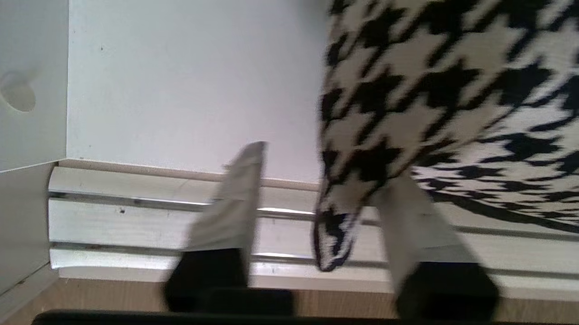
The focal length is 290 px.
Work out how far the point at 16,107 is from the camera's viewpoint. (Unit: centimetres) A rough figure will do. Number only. 16
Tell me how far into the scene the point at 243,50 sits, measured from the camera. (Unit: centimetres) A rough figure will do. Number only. 22
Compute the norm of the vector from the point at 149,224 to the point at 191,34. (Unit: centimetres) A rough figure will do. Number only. 15
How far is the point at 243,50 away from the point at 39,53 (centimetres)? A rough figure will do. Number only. 12
